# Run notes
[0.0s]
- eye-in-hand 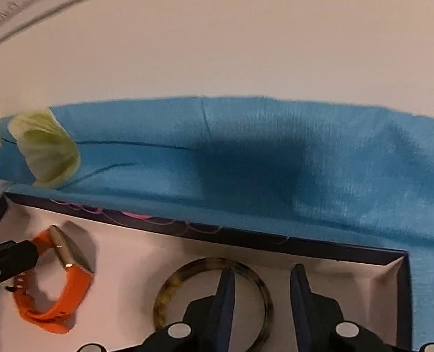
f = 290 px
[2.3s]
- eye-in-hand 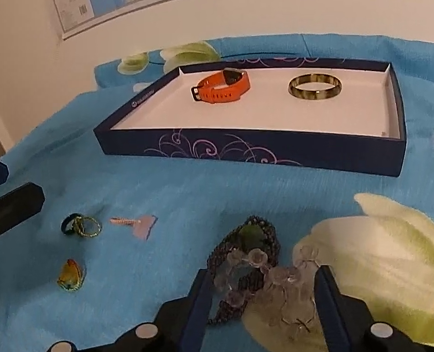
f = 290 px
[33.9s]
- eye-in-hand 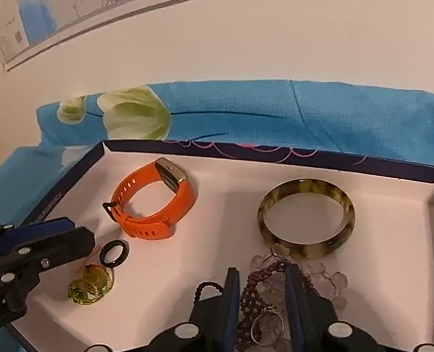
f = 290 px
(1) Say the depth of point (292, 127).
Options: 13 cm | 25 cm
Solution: 25 cm
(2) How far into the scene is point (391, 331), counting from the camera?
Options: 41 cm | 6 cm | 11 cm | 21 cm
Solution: 11 cm
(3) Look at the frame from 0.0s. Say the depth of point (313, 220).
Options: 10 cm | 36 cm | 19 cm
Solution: 19 cm
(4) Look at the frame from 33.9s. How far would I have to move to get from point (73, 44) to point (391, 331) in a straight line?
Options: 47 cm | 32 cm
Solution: 47 cm
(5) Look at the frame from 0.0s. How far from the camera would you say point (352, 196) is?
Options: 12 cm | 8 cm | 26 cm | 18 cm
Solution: 18 cm
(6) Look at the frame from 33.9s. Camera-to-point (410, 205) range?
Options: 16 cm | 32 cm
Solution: 16 cm
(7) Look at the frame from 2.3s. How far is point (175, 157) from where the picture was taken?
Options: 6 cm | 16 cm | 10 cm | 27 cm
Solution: 27 cm
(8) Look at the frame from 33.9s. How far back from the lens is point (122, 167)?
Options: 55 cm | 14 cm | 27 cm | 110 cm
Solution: 27 cm
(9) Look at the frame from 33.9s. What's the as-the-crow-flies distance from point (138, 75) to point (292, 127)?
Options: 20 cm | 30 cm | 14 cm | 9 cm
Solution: 20 cm
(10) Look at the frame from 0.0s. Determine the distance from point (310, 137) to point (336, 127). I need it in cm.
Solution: 2 cm
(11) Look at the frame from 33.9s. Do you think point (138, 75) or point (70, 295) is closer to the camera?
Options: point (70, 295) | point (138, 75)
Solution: point (70, 295)
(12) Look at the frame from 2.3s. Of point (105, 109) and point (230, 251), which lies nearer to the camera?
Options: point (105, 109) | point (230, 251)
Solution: point (230, 251)
